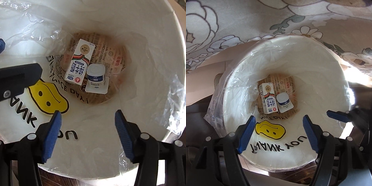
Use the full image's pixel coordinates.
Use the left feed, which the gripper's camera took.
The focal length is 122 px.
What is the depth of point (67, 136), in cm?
18.9
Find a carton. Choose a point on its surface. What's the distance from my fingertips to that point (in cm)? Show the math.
Where the fingertips would meet: pixel (88, 117), depth: about 12.9 cm
Carton: pixel (78, 65), depth: about 33.7 cm
Ahead = object depth - fingertip depth = 33.7 - 12.9 = 20.8 cm
Right of the fingertips: about -2.5 cm
Down from the fingertips: about -8.8 cm
Total distance = sqrt(ahead^2 + right^2 + down^2) = sqrt(20.8^2 + (-2.5)^2 + (-8.8)^2) = 22.7 cm
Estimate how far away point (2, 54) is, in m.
0.151
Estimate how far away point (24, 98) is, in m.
0.202
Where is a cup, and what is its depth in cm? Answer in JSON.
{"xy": [96, 78], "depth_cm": 32.2}
